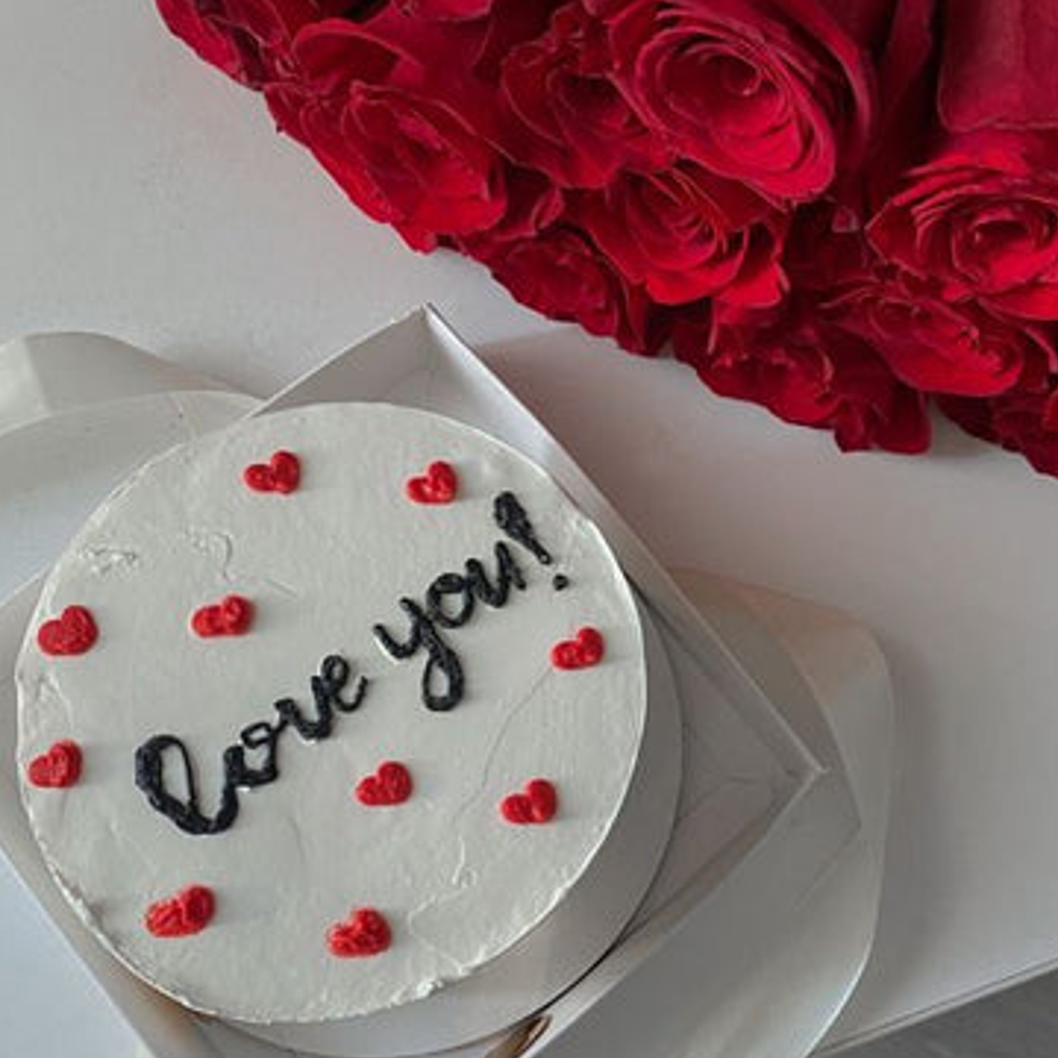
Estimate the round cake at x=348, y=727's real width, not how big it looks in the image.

Something like 0.115m.

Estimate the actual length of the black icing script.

It's about 0.084m long.

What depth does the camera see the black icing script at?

I'd estimate 0.572m.

